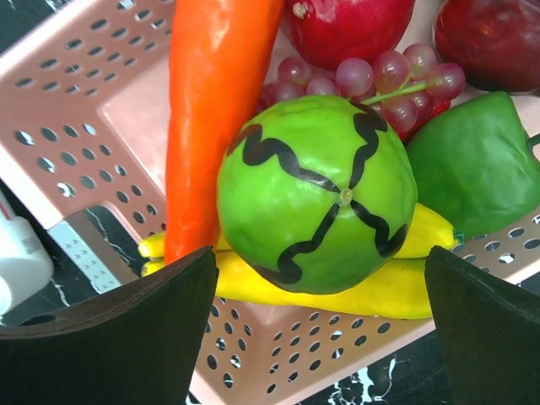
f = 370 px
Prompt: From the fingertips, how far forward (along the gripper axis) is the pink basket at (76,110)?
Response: ~9.6 cm

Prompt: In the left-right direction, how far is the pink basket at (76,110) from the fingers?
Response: left by 13.9 cm

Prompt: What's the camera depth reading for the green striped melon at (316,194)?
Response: ~11.3 cm

